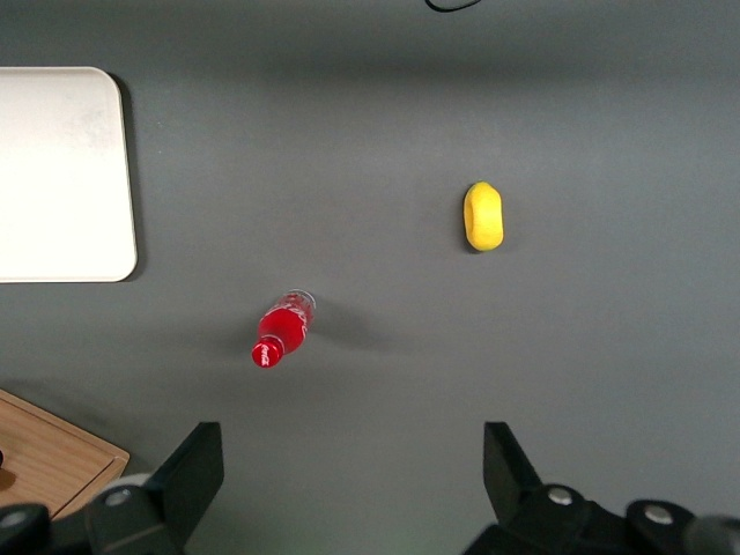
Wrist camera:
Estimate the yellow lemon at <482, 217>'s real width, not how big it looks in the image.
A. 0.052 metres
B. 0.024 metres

A

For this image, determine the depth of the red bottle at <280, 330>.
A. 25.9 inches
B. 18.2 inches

B

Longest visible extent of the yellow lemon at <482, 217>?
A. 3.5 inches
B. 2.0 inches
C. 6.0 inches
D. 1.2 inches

A

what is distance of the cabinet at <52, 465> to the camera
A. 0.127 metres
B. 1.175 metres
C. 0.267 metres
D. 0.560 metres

D

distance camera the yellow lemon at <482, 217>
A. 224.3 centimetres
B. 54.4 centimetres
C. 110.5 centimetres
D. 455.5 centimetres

B

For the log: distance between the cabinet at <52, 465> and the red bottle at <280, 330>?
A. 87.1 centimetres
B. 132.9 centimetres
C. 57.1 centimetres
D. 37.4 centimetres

D

